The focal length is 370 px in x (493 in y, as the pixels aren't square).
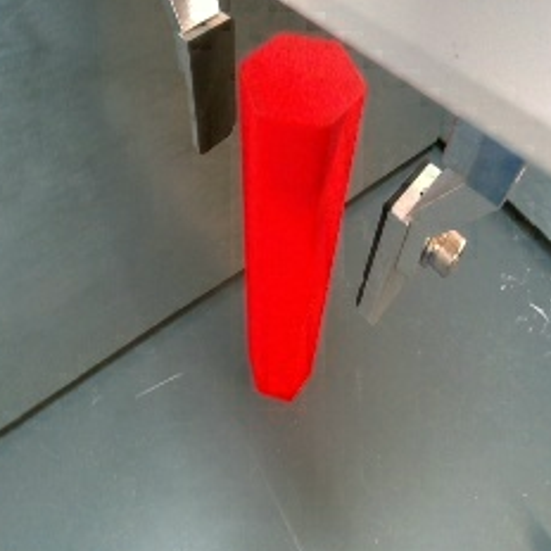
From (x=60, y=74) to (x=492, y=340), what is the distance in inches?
11.57

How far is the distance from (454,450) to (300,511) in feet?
0.311

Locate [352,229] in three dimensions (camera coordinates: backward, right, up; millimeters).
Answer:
(-293, 60, 27)

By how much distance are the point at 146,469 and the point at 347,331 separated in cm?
14.0

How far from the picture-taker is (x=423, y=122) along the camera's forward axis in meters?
0.325

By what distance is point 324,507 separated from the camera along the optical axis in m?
0.201

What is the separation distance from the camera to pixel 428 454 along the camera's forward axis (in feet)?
0.709

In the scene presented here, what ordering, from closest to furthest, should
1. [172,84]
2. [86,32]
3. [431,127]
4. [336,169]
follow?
1. [336,169]
2. [86,32]
3. [172,84]
4. [431,127]

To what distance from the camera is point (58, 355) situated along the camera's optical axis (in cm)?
21.4

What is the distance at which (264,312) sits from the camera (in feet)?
0.577

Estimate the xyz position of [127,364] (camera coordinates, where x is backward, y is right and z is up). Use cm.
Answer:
(-23.2, -9.5, -4.3)

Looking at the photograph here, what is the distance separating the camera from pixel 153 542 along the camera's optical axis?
18.8cm

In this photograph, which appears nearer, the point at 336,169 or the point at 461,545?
the point at 336,169

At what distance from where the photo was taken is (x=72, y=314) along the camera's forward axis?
0.216 metres

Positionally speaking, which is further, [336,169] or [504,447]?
[504,447]

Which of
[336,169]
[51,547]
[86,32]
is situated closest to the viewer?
[336,169]

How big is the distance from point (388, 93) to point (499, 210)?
0.382ft

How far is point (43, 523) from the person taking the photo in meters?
0.189

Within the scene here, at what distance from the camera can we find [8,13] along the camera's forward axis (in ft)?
0.614

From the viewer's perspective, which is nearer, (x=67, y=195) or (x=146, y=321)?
(x=67, y=195)

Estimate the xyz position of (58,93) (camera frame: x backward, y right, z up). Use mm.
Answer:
(-201, -121, 76)

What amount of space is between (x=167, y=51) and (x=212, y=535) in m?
0.211

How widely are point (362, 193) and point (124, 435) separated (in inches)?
8.80
